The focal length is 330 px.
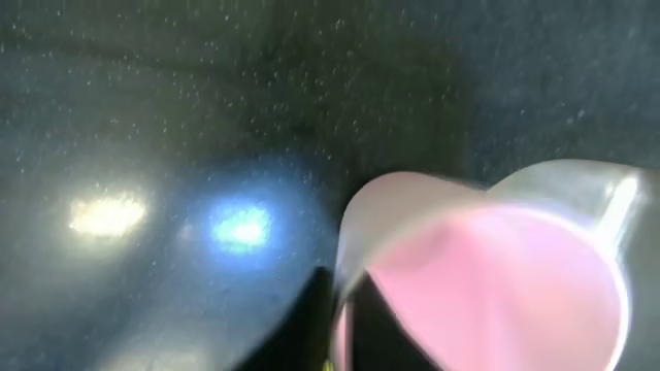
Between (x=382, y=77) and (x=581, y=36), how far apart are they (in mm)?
119

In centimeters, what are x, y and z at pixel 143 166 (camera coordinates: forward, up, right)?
(13.6, 0.8, -7.4)

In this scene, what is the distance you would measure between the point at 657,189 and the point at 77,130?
13.28 inches

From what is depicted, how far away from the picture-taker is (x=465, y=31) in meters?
0.16

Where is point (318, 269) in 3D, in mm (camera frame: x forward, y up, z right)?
(173, -43, -3)

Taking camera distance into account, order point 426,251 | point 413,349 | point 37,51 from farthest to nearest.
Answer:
point 426,251
point 37,51
point 413,349

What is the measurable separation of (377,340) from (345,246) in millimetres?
101

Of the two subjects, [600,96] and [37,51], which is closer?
[37,51]

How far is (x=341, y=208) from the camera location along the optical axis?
0.17m

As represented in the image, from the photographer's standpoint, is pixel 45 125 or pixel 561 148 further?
pixel 561 148

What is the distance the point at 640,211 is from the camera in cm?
22.8

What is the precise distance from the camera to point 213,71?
133 millimetres

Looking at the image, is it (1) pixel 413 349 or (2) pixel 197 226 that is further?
(2) pixel 197 226

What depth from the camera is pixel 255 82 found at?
0.453 feet

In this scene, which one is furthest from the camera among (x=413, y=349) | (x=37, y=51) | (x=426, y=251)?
(x=426, y=251)

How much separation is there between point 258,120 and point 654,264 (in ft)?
1.01

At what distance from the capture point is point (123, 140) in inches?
5.19

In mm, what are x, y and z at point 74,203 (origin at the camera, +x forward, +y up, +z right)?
(133, -7, -100)

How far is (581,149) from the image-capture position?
0.662 ft

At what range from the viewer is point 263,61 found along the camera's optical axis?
13.7 cm

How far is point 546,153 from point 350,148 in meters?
0.12

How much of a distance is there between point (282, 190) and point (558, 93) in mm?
163

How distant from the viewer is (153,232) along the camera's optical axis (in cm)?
14.5
